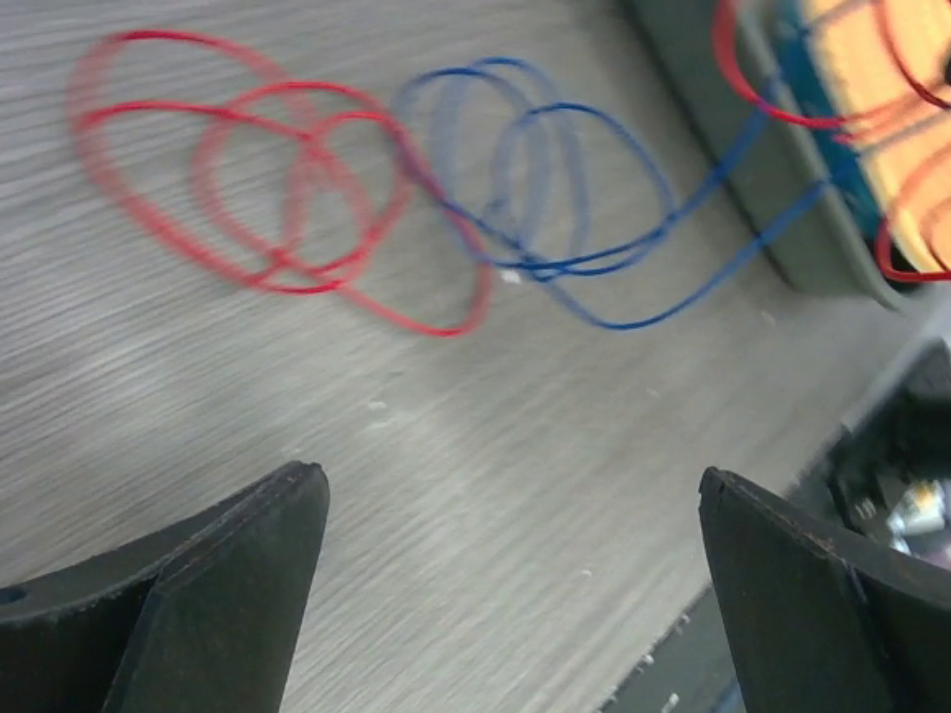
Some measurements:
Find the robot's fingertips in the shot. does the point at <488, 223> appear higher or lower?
higher
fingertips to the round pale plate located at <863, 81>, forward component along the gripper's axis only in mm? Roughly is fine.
217mm
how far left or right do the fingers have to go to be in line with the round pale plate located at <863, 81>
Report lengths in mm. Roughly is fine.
160mm right
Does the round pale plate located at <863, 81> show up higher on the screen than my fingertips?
yes
